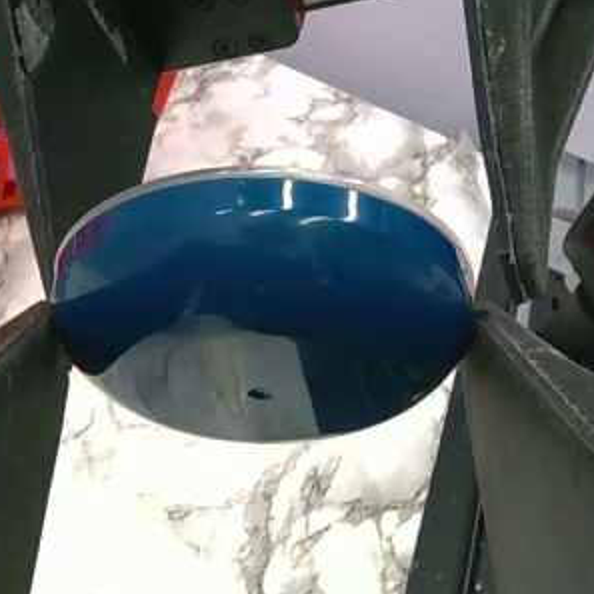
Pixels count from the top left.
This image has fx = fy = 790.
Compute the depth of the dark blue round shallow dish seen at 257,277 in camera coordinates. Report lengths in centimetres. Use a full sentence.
Along the camera's viewing axis, the dark blue round shallow dish seen at 257,277 is 11.0 cm out.
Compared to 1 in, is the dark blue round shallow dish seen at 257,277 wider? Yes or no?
Yes
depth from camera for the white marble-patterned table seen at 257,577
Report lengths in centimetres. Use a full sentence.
The range from the camera to the white marble-patterned table seen at 257,577 is 38.7 cm.
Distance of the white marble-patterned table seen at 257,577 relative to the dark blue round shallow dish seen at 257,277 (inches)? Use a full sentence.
A straight line from the dark blue round shallow dish seen at 257,277 to the white marble-patterned table seen at 257,577 would be 12.7 in long.
